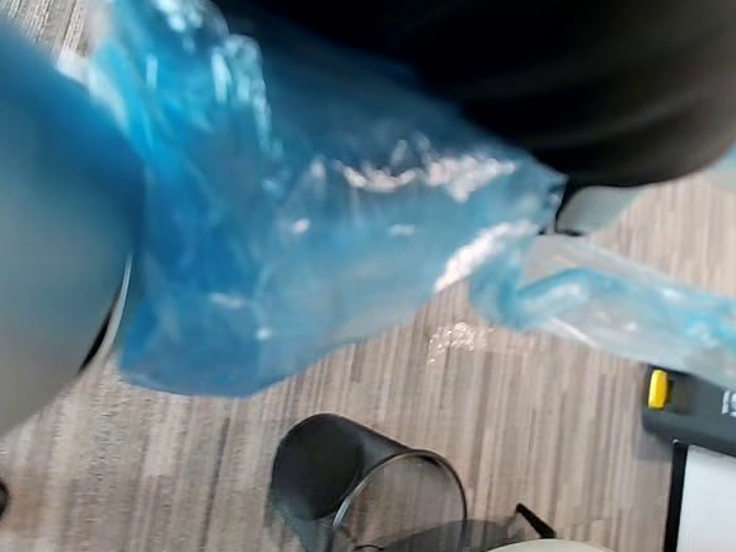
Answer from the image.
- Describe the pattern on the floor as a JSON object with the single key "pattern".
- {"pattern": "streaky stripes"}
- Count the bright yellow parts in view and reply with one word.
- One
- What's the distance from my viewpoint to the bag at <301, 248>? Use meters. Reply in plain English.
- I'd say 0.063m.
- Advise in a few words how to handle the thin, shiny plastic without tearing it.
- Grip gently; avoid sharp edges
